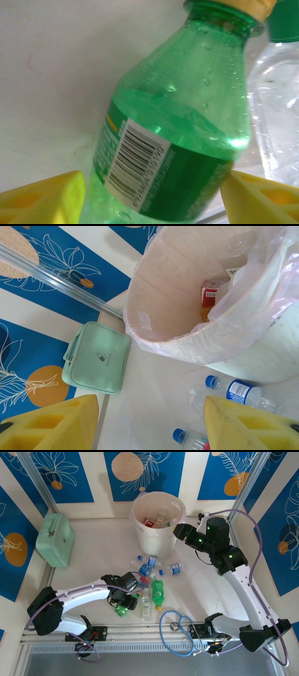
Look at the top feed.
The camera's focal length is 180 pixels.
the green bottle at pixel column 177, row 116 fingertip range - 45 mm.
